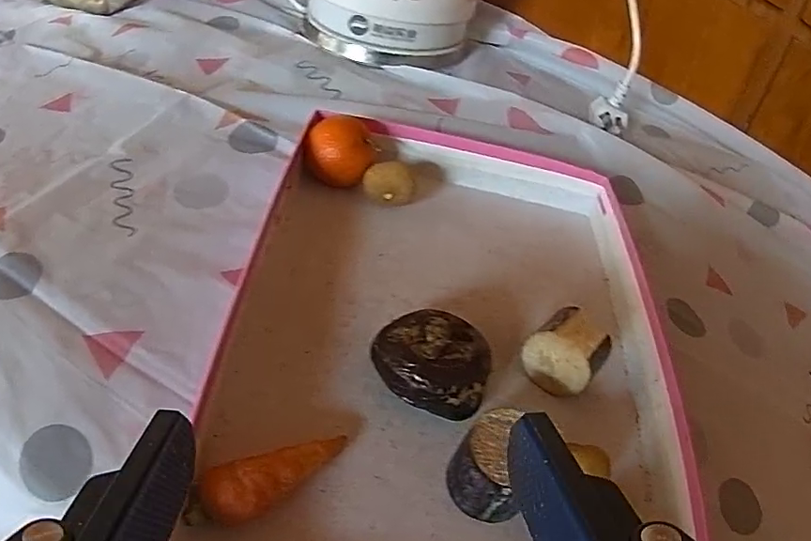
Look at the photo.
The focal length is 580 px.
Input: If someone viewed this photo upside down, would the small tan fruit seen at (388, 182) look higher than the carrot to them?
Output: no
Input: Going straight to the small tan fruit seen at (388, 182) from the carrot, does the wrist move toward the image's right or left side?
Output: right
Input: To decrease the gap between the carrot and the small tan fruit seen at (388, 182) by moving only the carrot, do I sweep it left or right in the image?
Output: right
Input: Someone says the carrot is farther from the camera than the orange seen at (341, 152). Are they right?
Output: no
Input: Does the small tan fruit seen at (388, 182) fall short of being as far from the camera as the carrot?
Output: no
